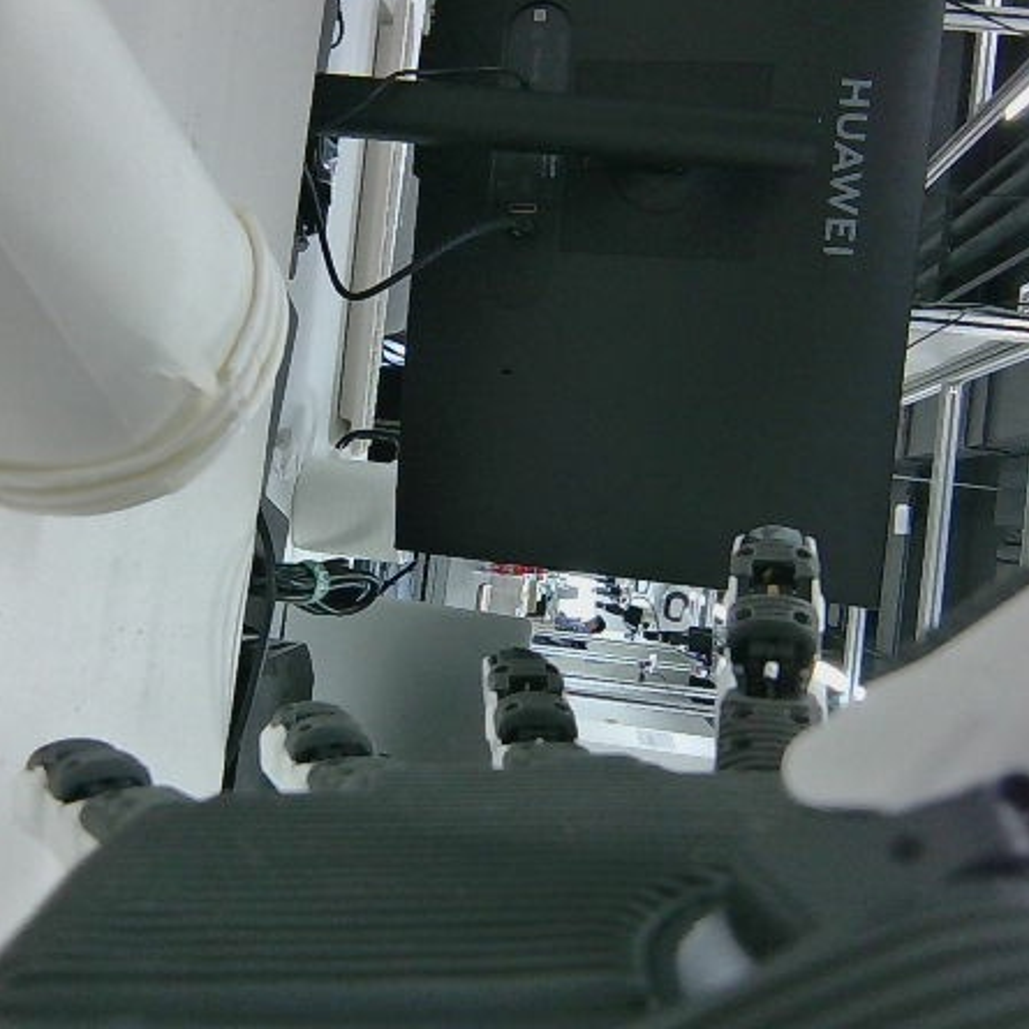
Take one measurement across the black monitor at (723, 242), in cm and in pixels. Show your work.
Actual size: about 30.9 cm
Edges: (420, 209), (912, 263)
Apparent size = sqrt((912 - 420)^2 + (263 - 209)^2) = 495 px
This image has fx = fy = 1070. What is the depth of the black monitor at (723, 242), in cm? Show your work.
Distance from the camera = focal length * actual size / apparent size = 1070 * 30.9 / 495 = 66.8 cm
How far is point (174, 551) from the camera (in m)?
0.40
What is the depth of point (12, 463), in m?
0.21
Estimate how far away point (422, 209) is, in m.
0.71
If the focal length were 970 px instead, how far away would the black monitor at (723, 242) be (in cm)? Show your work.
Distance from the camera = focal length * actual size / apparent size = 970 * 30.9 / 495 = 60.6 cm
